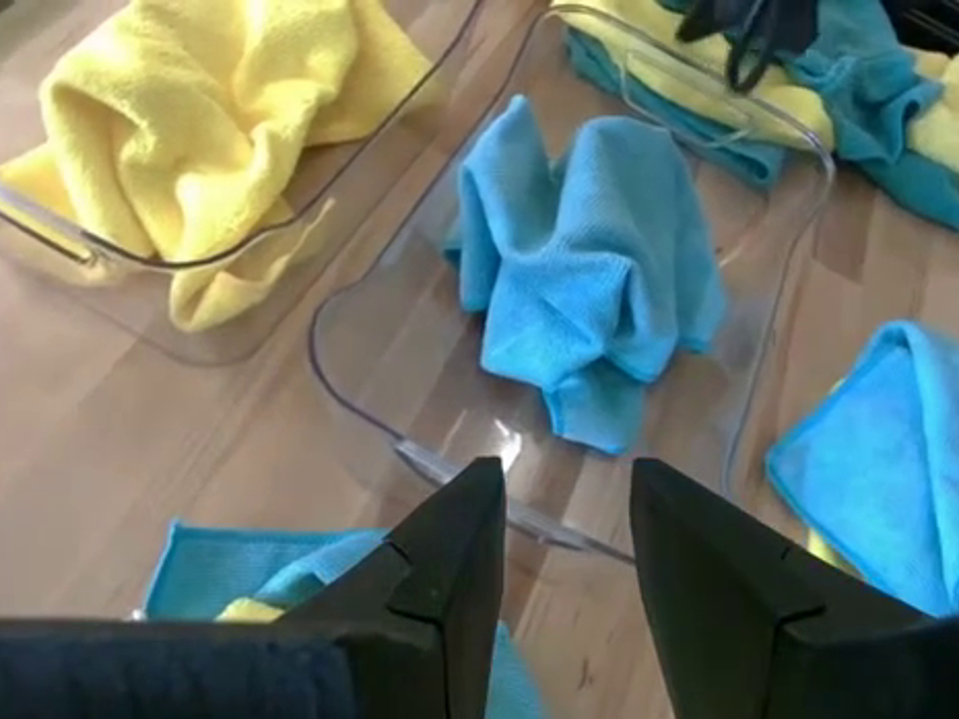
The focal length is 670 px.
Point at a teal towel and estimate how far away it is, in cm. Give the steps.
Pixel: (749, 157)
Endpoints: (568, 52), (779, 173)
Span in the image = √((779 - 568)² + (173 - 52)²) = 243 px
Real span ≈ 16.7 cm
Depth = focal length · real span / span in the image = 670 · 16.7 / 243 = 46.0 cm
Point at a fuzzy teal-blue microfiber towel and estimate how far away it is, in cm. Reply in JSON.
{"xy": [933, 474], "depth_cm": 33.0}
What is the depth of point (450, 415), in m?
0.34
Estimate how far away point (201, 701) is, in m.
0.04
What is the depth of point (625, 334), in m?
0.32
